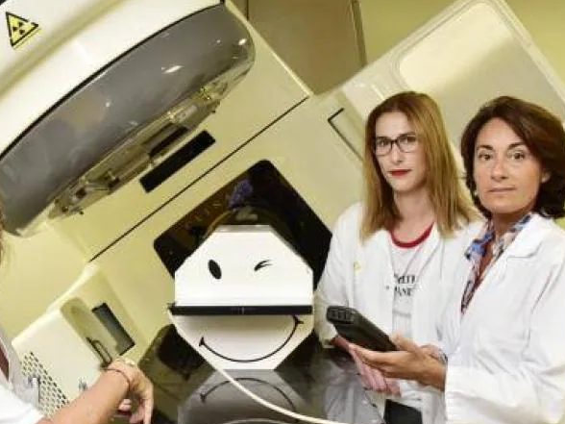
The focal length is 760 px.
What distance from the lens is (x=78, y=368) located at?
167cm

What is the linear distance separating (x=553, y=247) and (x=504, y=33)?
1.93 ft

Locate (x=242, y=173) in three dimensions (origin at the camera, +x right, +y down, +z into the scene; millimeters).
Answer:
(-92, -87, 1732)

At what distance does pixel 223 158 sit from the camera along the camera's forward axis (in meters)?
1.71

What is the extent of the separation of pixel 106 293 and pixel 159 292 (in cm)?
13

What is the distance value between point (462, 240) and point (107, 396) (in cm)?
87

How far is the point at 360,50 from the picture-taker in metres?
2.81

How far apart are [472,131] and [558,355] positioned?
0.40m

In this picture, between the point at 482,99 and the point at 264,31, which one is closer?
the point at 482,99

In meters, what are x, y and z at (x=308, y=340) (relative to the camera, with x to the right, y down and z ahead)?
(0.06, 0.29, 1.80)

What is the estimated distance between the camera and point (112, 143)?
3.46 feet

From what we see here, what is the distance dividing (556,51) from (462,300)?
2.52 m

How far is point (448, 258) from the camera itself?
1621mm

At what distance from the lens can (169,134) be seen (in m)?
1.30

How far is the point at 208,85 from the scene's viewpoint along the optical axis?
1.16m

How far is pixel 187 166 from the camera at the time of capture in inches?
67.0

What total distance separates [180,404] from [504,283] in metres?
0.58

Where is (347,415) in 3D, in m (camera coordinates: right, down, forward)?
(0.10, 0.32, 1.26)

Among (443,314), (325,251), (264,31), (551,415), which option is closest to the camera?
(551,415)

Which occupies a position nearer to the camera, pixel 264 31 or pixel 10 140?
pixel 10 140

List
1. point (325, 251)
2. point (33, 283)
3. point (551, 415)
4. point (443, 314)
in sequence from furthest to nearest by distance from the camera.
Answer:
point (33, 283) > point (325, 251) > point (443, 314) > point (551, 415)

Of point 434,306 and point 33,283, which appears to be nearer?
point 434,306

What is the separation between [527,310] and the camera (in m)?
1.33
